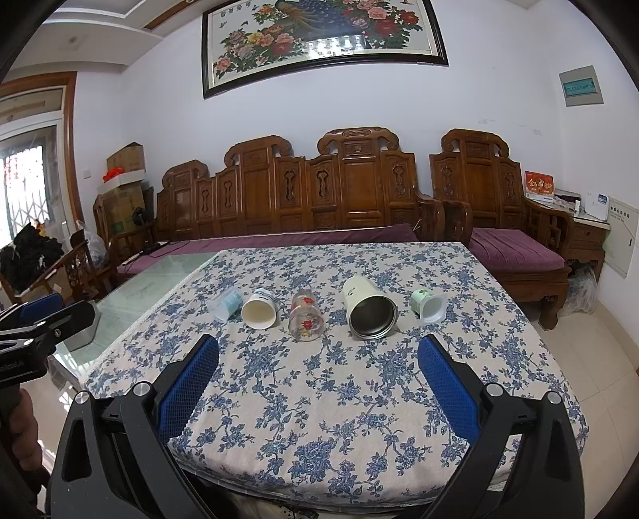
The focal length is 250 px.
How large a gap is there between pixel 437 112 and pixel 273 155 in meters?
1.158

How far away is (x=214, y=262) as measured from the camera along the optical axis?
2.955 feet

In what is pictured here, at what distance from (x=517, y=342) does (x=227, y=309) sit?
616 millimetres

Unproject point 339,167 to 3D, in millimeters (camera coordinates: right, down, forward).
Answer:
(137, -651, 1471)

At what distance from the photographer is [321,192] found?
1.525 meters

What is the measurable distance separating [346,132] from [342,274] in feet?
3.719

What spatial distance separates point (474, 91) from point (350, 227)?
136.6 centimetres

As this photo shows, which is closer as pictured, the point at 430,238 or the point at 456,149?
the point at 430,238

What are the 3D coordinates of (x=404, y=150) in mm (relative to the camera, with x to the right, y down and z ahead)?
(558, -766, 1385)

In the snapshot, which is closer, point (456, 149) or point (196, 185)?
point (456, 149)

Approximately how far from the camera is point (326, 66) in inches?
49.12

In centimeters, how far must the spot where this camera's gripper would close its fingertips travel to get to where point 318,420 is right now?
23.6

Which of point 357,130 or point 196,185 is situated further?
point 196,185

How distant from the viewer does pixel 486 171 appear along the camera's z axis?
1236 mm

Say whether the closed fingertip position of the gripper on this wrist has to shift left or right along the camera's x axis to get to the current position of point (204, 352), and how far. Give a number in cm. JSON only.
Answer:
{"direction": "left", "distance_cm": 5.1}

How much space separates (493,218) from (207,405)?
67.60 inches

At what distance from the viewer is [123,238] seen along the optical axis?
1.517 m

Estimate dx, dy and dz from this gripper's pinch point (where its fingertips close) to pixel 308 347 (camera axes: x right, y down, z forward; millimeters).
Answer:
(-18, 108, 308)

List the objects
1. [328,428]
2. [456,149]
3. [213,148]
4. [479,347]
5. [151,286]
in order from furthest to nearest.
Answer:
[213,148] → [456,149] → [151,286] → [479,347] → [328,428]

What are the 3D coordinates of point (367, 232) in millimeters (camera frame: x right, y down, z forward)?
(276, -207, 1359)

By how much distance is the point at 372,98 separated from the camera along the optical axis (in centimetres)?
129.8

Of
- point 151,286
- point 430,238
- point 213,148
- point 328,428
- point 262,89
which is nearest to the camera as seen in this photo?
point 328,428

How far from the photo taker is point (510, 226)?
1238 mm

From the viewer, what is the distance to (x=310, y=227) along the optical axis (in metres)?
1.568

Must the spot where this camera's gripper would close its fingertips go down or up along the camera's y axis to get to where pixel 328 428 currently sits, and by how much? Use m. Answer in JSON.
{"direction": "down", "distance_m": 0.175}

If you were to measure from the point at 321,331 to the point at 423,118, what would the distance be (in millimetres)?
1523

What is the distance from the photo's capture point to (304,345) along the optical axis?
0.443 m
